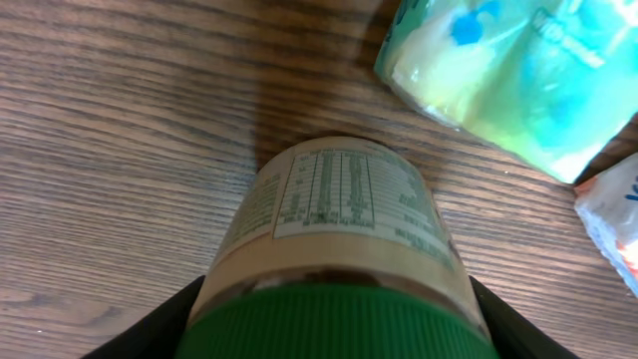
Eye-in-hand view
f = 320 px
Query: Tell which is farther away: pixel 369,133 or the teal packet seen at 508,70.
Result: Pixel 369,133.
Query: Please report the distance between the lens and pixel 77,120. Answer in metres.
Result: 0.108 metres.
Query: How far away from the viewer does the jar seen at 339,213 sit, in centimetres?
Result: 6.7 centimetres.
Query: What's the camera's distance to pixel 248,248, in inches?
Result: 2.5 inches.
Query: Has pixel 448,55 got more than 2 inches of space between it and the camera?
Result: Yes.
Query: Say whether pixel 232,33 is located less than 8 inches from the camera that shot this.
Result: Yes.
